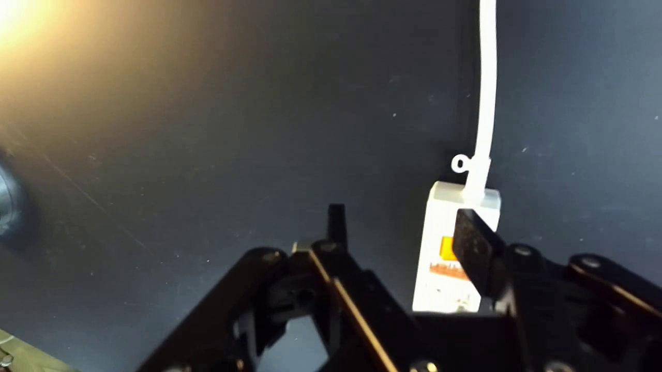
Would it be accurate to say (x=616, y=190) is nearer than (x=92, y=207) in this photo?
Yes

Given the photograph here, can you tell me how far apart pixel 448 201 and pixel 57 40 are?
440mm

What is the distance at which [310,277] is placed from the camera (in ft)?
0.385

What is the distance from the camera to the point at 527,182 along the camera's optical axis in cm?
28.8

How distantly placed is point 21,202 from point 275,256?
2.048ft

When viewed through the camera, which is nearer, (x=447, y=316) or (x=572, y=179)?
(x=447, y=316)

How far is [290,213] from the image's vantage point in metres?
0.381

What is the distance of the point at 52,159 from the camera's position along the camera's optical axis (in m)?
0.494

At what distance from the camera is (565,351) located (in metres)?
0.073

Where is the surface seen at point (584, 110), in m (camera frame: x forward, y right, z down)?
(0.259, 0.171, -0.053)

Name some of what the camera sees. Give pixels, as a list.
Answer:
- button [447,249]

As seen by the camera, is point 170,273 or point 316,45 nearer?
point 316,45

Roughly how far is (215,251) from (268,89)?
21.0 centimetres

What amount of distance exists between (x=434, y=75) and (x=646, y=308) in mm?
219

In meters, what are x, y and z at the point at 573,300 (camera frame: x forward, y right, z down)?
(0.115, 0.073, 0.034)

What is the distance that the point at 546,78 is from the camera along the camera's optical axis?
0.259 metres

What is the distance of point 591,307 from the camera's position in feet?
0.377

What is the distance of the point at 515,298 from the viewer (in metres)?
0.093
